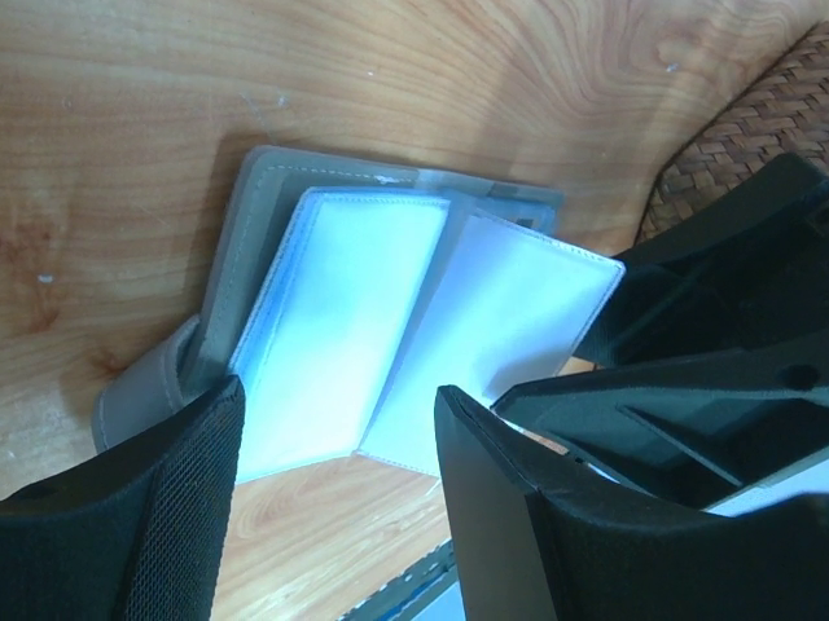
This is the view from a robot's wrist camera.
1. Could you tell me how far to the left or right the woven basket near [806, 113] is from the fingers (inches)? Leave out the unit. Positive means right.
10
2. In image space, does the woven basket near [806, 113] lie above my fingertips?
yes
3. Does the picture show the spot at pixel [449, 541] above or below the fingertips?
below
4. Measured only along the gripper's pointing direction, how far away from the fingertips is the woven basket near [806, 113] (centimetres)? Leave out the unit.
20
